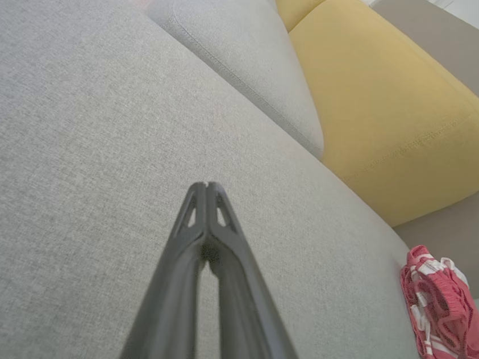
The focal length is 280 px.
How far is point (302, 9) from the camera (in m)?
1.529
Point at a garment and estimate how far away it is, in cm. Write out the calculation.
Pixel: (448, 322)
Edges: (409, 314), (472, 298)
Span in pixels = √((472 - 409)² + (314 - 298)²) = 65 px
Physical span ≈ 8.5 cm
Depth = focal length · physical span / span in pixels = 280 · 8.5 / 65 = 36.6 cm
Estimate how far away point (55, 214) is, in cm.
15.7
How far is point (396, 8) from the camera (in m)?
1.418
